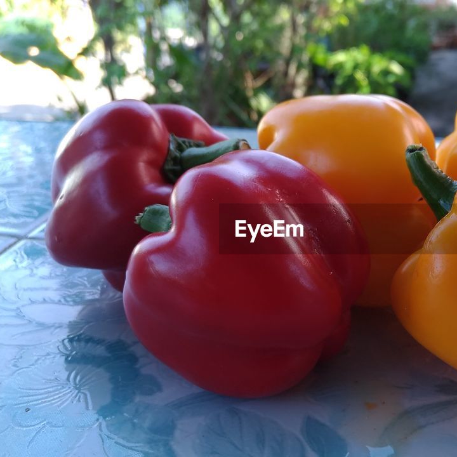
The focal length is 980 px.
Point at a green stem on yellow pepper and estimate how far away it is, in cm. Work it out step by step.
Pixel: (431, 181)
Endpoints: (409, 145), (450, 210)
Size in pixels = √((450 - 409)² + (210 - 145)²) = 77 px
True size ≈ 2.5 cm
Depth = focal length × true size / size in pixels = 980 × 2.5 / 77 = 31.8 cm
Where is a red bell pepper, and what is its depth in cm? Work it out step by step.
Pixel: (244, 280)
Endpoints: (172, 367), (321, 179)
Size in pixels = √((321 - 172)² + (367 - 179)²) = 240 px
True size ≈ 7.4 cm
Depth = focal length × true size / size in pixels = 980 × 7.4 / 240 = 30.2 cm
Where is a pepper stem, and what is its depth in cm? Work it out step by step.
Pixel: (195, 155)
Endpoints: (164, 162), (245, 141)
Size in pixels = √((245 - 164)² + (162 - 141)²) = 84 px
True size ≈ 3.1 cm
Depth = focal length × true size / size in pixels = 980 × 3.1 / 84 = 36.2 cm
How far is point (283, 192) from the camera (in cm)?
31.1
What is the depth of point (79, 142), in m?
0.355
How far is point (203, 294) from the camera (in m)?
0.293
